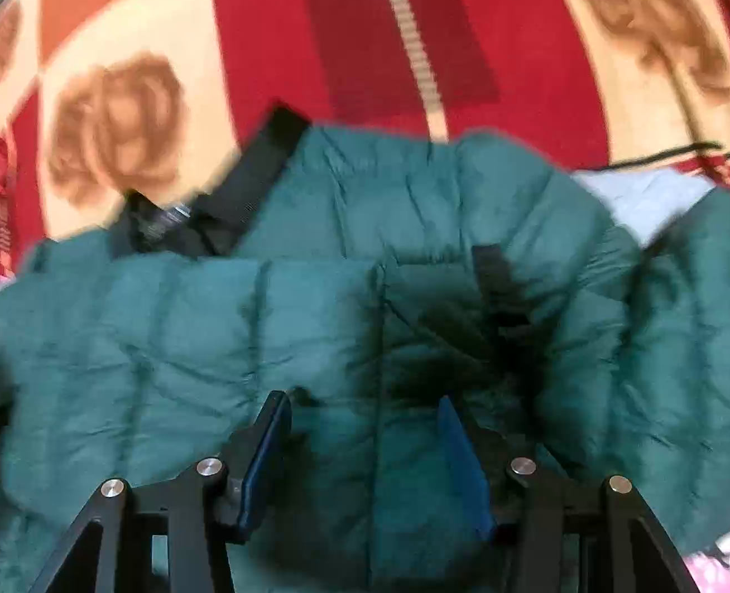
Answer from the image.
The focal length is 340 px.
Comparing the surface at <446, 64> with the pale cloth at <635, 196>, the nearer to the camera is the pale cloth at <635, 196>.
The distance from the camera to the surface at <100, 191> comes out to 9.4 in.
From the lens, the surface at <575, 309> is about 4.9 in away.
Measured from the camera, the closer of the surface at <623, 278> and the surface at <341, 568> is the surface at <341, 568>.
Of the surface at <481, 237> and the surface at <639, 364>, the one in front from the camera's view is the surface at <639, 364>.
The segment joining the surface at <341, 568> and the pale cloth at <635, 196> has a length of 9.9 in.
